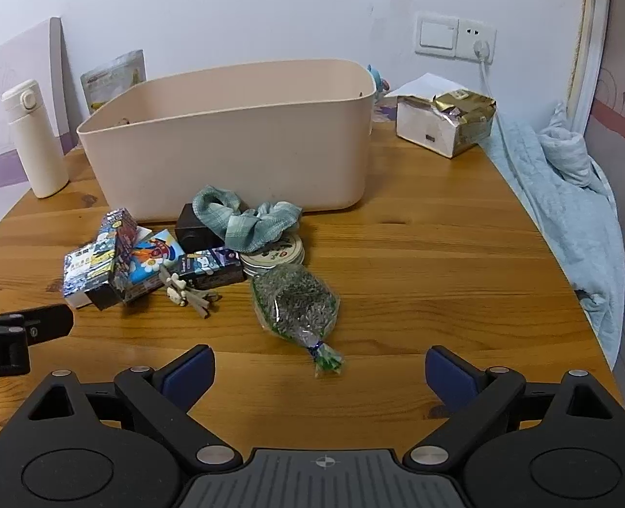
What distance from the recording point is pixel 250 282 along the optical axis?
0.874 ft

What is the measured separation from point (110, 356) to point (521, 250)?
14.52 inches

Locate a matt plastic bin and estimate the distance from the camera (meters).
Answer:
(241, 152), 0.294 meters

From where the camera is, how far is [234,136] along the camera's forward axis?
11.09 inches

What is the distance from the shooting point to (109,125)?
35.8cm

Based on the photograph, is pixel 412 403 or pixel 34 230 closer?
pixel 412 403

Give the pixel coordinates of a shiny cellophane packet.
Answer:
[293, 307]

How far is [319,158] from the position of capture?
305 millimetres

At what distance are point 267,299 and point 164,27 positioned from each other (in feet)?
2.25

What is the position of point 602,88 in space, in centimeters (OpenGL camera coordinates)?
(62.6, 37.1, -53.8)

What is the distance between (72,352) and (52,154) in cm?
35.1

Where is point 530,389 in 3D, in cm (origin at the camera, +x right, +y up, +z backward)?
(5.8, -3.6, -7.9)

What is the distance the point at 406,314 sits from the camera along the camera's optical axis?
0.26 metres

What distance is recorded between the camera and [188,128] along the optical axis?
273mm

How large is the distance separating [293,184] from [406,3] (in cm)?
53.4

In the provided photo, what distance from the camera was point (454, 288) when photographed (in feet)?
0.90

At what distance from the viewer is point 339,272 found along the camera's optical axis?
294 mm

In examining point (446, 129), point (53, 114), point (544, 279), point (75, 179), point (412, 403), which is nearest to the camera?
point (412, 403)

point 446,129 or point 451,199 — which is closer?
point 451,199
